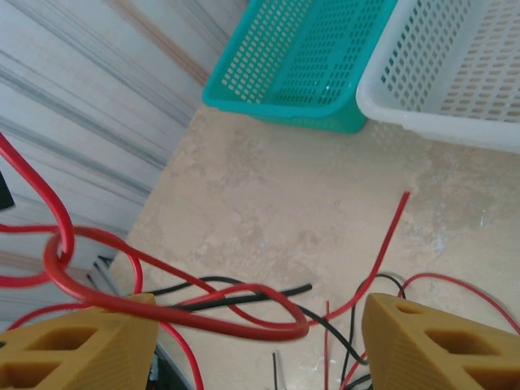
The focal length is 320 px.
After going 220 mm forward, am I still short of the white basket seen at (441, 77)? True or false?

True

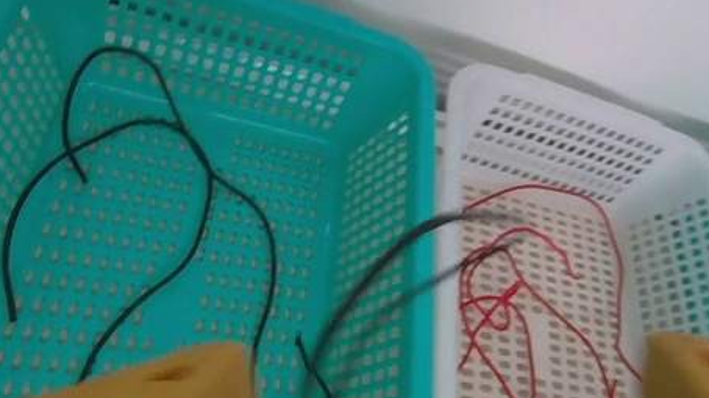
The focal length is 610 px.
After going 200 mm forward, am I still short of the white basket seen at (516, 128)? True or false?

True

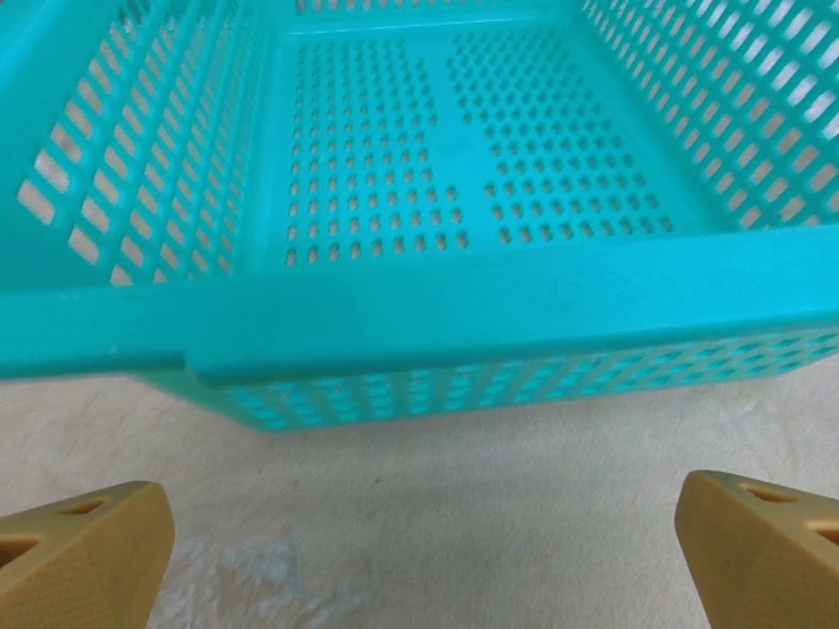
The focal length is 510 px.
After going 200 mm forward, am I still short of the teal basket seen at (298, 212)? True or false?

False

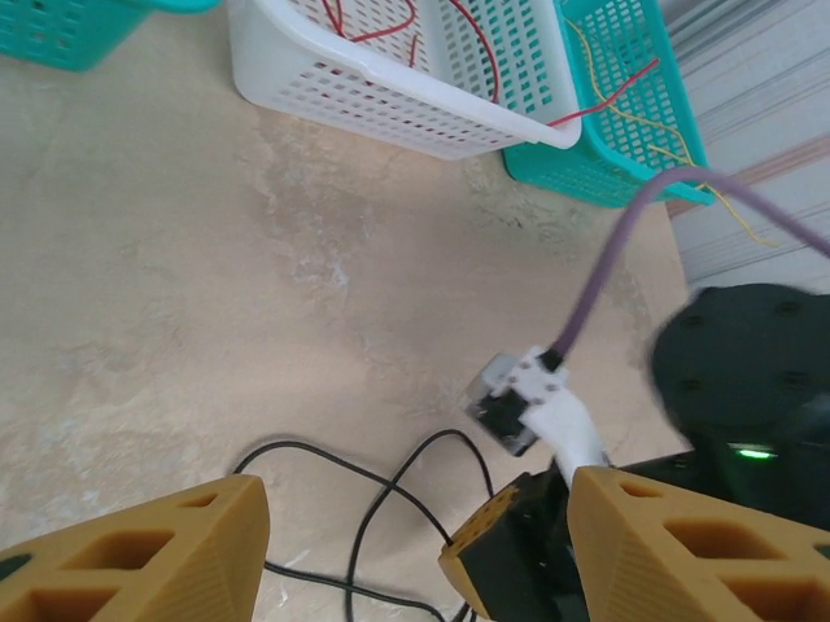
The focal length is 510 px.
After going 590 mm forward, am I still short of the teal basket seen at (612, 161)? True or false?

False

